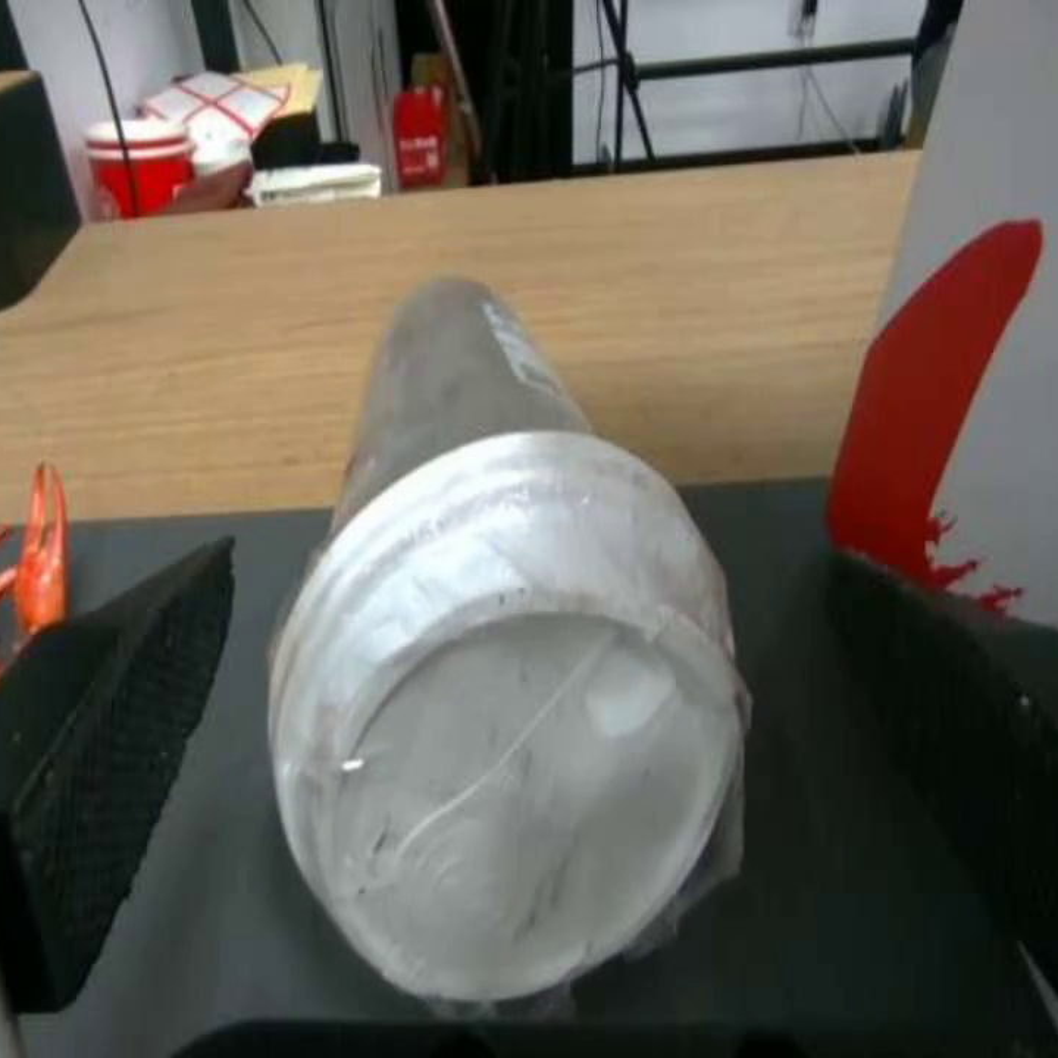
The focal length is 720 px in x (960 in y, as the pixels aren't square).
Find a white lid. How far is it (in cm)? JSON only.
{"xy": [506, 688], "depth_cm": 11.3}
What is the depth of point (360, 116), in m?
1.65
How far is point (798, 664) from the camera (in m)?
0.20
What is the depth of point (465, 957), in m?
0.13
